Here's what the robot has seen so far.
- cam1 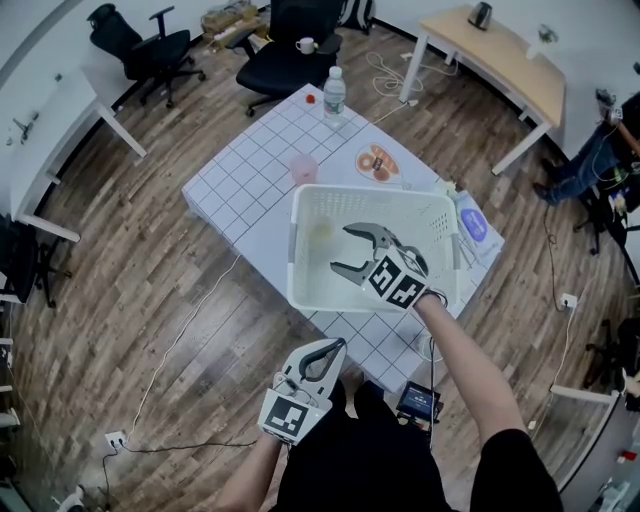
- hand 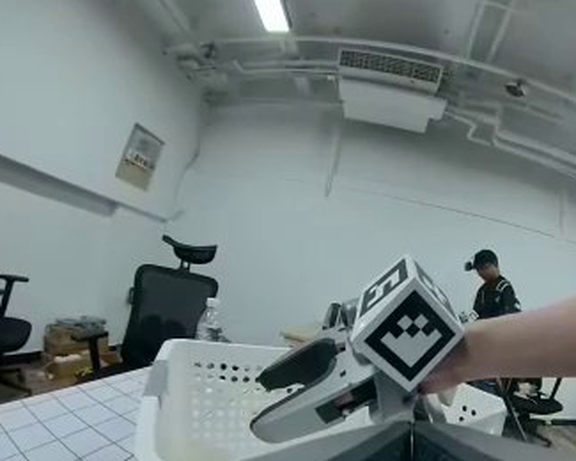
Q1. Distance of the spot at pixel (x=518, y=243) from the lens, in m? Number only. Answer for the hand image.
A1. 2.10

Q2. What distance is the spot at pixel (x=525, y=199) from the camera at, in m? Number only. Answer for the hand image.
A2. 2.18

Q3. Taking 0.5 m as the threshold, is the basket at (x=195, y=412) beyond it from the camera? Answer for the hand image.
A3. nope

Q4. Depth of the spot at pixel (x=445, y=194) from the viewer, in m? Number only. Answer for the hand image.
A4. 2.50

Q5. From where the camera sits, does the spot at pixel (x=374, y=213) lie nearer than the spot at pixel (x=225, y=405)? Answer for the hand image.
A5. nope

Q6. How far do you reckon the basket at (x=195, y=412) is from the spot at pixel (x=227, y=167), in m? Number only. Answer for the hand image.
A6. 3.32

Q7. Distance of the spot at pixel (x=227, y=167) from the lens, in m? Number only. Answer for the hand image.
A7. 3.43

